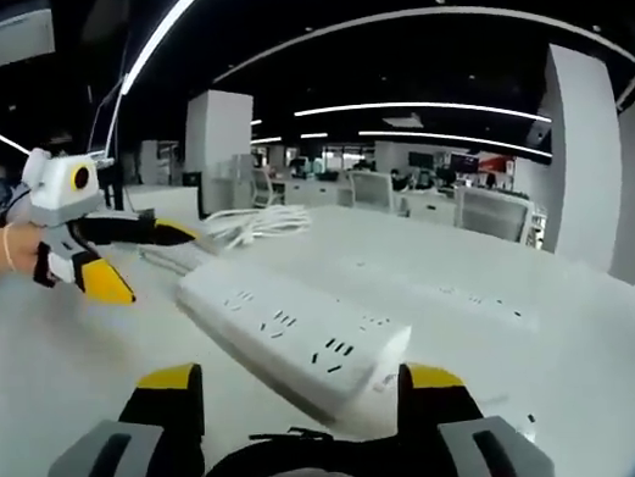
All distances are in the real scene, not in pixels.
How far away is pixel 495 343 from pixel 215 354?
0.252 m

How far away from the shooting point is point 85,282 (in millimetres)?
131

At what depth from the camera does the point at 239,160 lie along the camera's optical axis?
12.603 feet

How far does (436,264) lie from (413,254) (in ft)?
0.167

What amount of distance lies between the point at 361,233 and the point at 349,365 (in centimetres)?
45.2

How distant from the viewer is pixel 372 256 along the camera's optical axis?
41.0 centimetres

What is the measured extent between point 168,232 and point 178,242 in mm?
16

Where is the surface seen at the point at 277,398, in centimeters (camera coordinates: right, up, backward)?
(-2.4, -10.0, -13.8)

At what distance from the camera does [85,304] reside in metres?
0.193

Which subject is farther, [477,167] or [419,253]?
[477,167]

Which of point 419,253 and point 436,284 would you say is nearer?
point 436,284

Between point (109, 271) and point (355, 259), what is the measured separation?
0.327m

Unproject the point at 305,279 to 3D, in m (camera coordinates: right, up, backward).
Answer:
(-0.014, -0.049, -0.303)

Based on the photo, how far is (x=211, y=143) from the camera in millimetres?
4112

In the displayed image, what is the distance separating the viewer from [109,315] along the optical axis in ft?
0.616

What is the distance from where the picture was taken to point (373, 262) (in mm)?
380

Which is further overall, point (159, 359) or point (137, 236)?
point (137, 236)

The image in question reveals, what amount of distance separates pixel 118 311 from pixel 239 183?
386.0 cm

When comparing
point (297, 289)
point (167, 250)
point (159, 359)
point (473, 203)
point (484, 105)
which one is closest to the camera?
point (159, 359)

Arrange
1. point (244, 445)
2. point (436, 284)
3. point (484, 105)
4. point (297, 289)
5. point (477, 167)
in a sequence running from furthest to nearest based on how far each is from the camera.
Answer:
point (477, 167) → point (484, 105) → point (436, 284) → point (297, 289) → point (244, 445)

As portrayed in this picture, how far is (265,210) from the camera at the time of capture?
1.579ft

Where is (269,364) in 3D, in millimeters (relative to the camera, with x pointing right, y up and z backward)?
(-30, -81, -151)

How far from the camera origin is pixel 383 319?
174 mm
